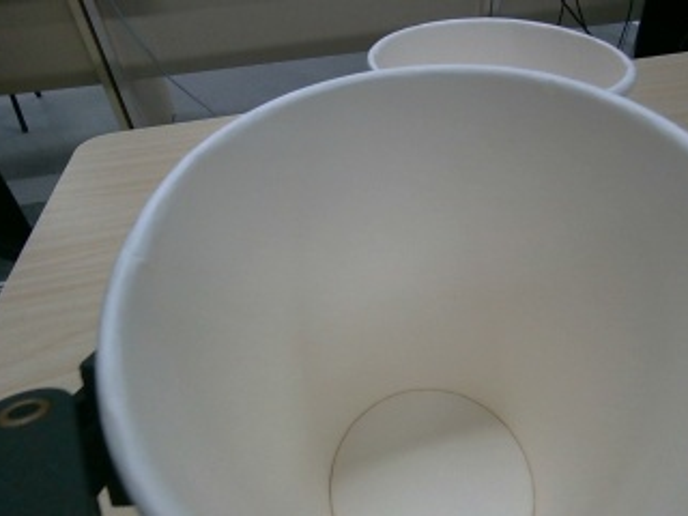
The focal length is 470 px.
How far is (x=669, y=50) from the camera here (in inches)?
47.09

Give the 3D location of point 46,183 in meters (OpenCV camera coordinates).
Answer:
(-1.071, -0.268, 1.754)

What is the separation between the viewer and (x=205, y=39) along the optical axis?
139.3 cm

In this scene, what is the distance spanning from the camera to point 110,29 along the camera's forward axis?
1.327 meters

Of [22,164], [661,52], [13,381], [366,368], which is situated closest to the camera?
[366,368]

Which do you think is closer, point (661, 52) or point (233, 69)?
point (661, 52)

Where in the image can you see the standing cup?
(502,50)

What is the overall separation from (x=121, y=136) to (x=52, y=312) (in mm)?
200

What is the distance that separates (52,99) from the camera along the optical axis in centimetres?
235.4

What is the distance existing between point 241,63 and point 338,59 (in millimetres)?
301

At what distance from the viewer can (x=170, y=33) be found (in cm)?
136.4

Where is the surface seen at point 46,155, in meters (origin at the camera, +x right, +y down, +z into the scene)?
(-1.172, -0.404, 1.918)

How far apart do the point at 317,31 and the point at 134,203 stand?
131.8 cm

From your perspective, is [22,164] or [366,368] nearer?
[366,368]

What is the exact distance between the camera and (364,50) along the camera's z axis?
4.960 feet

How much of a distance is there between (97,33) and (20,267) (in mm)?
1328

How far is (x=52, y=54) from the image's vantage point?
4.394 ft

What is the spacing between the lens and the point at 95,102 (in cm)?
230.7
